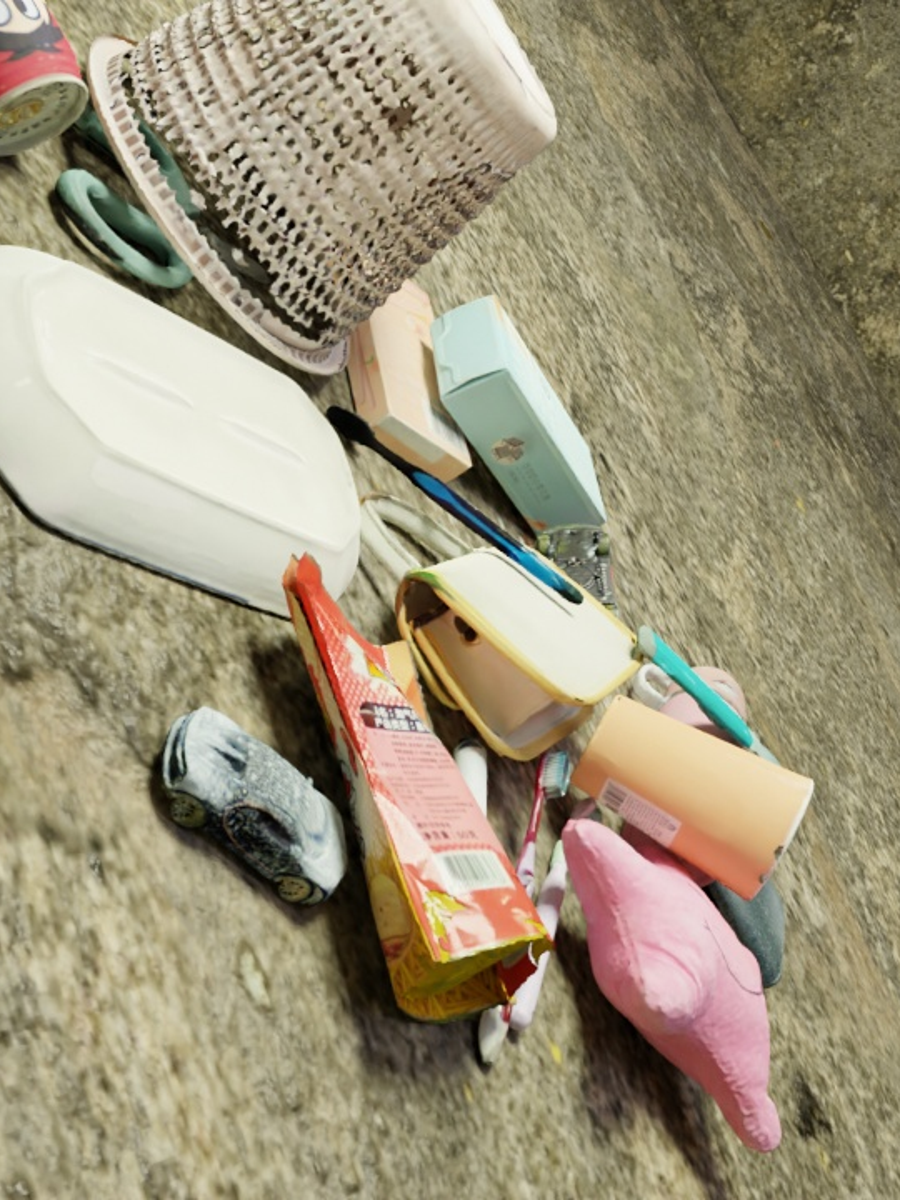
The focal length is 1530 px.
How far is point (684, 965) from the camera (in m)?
0.79
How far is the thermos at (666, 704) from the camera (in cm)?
100.7
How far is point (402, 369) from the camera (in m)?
0.98
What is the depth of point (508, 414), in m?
1.01
